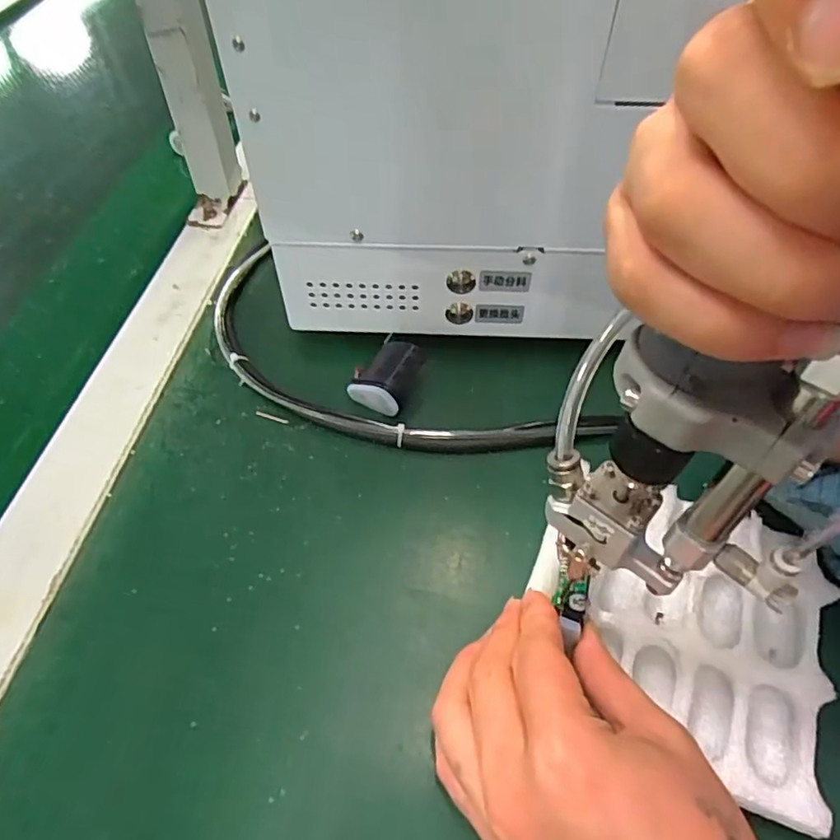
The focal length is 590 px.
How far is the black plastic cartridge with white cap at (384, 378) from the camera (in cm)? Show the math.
Edge pixels: (402, 340), (369, 410)
Actual size ≈ 4.8 cm
Size in pixels = √((402 − 369)² + (410 − 340)²) = 77 px
Distance = focal length × actual size ÷ size in pixels = 590 × 4.8 ÷ 77 = 36.8 cm
